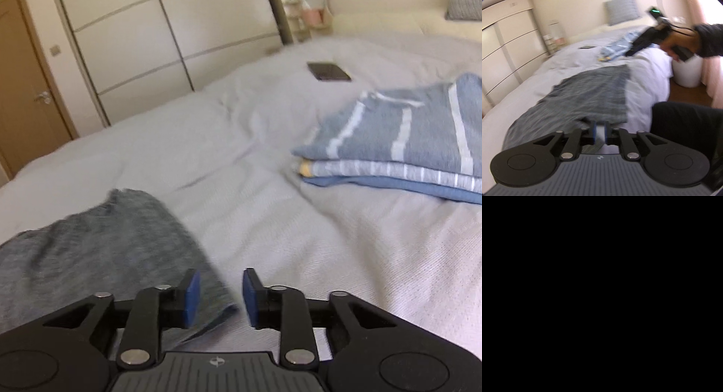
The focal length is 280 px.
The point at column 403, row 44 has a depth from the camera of 0.68 m.
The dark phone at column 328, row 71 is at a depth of 0.59 m.
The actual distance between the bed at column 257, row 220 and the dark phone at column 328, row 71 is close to 0.49 m.
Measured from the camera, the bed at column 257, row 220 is 0.28 m away.
